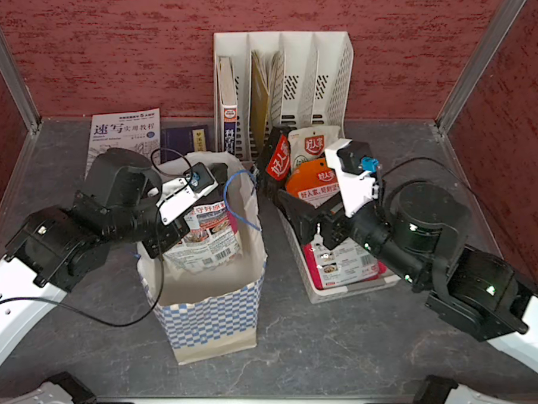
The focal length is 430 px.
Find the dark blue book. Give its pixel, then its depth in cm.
(173, 141), 117.1 cm
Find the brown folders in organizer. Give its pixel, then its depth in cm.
(266, 84), 98.6 cm
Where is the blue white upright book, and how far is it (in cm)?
(228, 98), 93.4 cm
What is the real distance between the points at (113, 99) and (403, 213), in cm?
94.9
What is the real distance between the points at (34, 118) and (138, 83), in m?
0.334
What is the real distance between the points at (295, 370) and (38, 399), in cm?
45.9
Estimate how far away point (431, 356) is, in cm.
83.7
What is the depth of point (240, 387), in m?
0.798
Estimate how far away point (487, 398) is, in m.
0.607
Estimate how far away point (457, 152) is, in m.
1.228
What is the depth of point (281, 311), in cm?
89.2
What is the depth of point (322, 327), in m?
0.870
